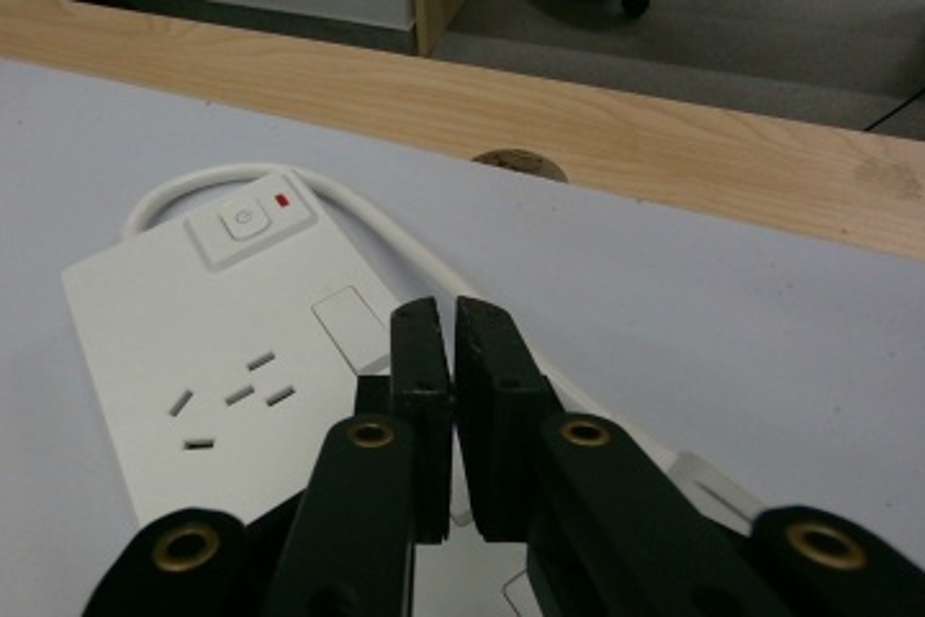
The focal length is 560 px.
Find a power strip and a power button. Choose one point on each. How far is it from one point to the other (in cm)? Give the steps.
Power strip: at (232, 307), depth ~ 16.4 cm
Power button: at (245, 217), depth ~ 18.2 cm
Offset across the image ~ 2.9 cm
Depth offset = 18.2 - 16.4 = 1.8 cm
Distance = sqrt(offset across the image**2 + depth offset**2) = sqrt(2.9**2 + 1.8**2) = 3.4 cm
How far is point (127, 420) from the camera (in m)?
0.146
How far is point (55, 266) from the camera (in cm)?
21.5
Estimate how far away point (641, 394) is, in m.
0.164
